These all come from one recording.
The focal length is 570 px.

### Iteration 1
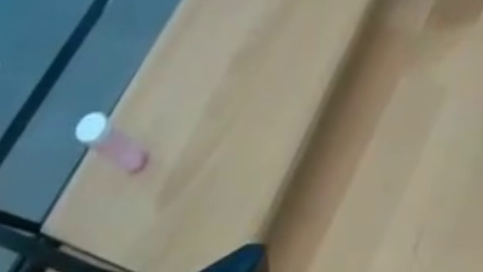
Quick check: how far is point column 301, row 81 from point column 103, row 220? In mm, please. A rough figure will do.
206 millimetres

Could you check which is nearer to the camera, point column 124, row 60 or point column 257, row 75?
point column 257, row 75

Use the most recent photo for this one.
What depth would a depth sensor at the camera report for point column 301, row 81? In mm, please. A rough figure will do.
495 millimetres


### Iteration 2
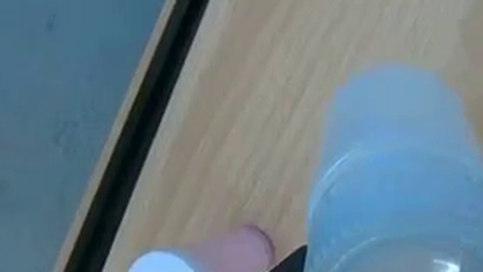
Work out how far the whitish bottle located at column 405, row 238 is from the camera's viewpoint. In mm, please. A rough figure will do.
68 millimetres

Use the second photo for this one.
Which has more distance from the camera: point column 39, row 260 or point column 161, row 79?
point column 39, row 260


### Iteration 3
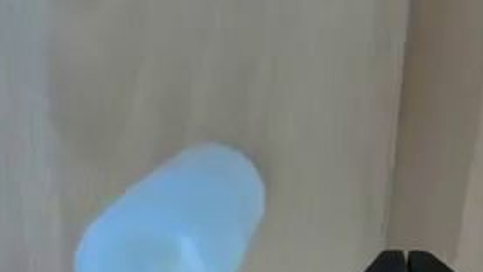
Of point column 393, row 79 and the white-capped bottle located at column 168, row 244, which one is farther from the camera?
point column 393, row 79

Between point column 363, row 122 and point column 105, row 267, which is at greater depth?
point column 363, row 122

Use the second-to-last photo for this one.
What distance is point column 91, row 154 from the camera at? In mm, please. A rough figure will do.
1377 millimetres


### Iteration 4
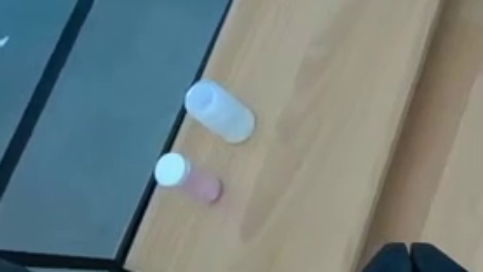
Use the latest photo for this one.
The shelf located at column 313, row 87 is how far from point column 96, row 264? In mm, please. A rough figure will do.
233 millimetres

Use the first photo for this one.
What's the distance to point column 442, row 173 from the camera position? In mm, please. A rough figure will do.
446 millimetres

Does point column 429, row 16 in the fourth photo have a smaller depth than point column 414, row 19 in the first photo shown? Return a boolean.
true

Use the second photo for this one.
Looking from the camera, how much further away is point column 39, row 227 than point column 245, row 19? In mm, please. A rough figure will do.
1215 millimetres

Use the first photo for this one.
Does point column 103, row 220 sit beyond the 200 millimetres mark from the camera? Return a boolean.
true

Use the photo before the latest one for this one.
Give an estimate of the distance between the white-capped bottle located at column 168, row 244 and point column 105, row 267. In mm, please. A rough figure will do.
14 millimetres

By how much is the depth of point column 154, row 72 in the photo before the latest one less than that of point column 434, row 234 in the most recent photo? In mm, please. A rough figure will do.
263 millimetres

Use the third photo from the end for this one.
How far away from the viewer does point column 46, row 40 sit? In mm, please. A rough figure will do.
1426 millimetres

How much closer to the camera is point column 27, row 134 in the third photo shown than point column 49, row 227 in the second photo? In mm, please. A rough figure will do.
1242 millimetres

